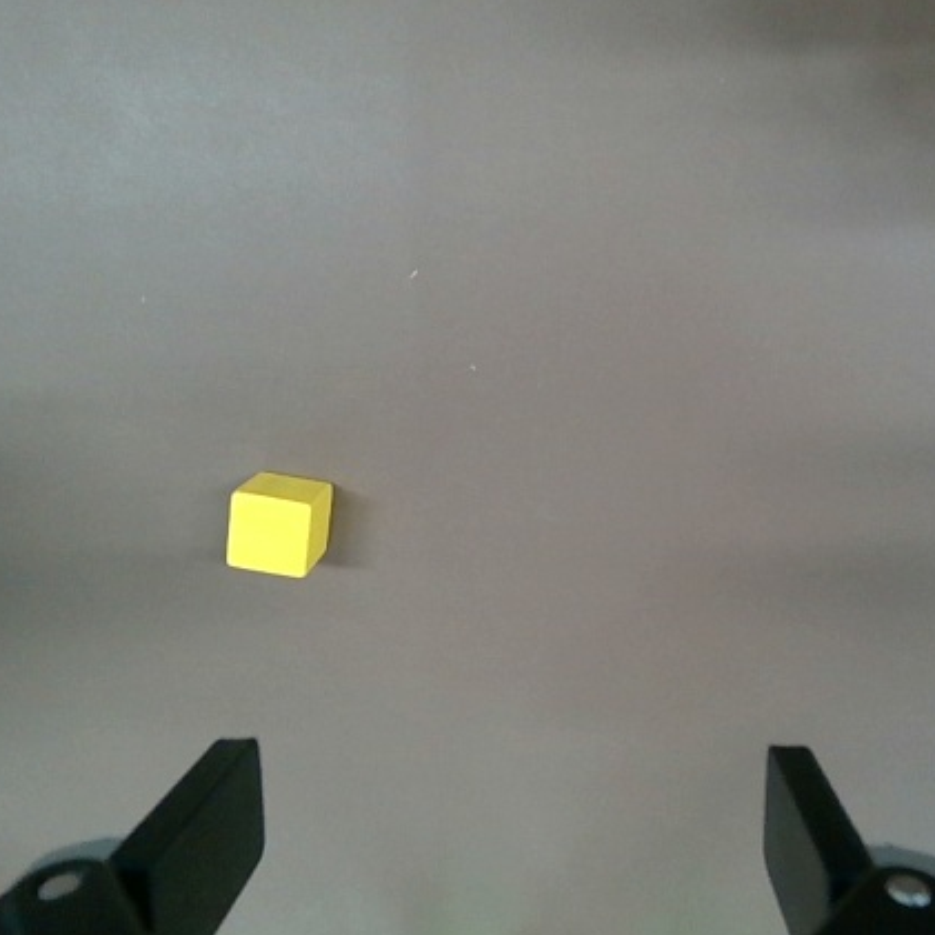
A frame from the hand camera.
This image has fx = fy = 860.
With respect to the fingers, the yellow block at (278, 523) is located on the left.
